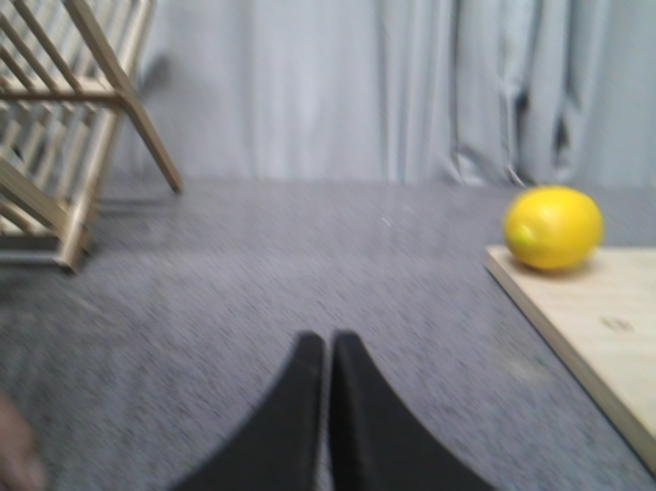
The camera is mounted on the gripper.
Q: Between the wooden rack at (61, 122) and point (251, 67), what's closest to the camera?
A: the wooden rack at (61, 122)
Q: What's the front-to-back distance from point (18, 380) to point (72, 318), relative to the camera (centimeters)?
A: 6.7 cm
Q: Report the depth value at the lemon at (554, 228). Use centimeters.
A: 37.5 cm
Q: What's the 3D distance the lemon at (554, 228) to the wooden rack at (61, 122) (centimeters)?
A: 45.9 cm
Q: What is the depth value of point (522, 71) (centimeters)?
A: 69.7 cm
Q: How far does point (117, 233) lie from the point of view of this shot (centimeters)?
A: 52.1 cm
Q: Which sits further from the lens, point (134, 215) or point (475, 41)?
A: point (475, 41)
